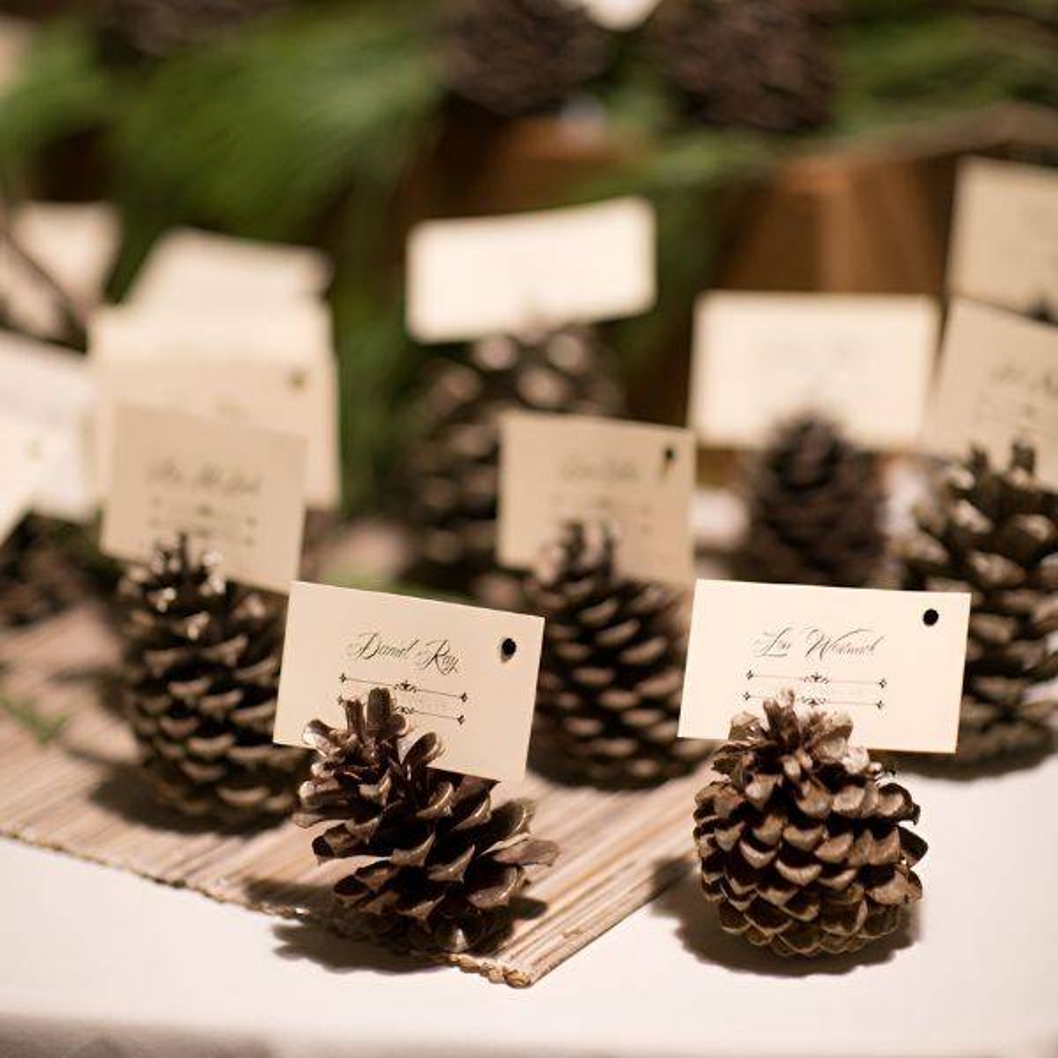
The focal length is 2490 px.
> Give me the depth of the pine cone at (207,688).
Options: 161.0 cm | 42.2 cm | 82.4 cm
82.4 cm
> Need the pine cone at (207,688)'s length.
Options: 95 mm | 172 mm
95 mm
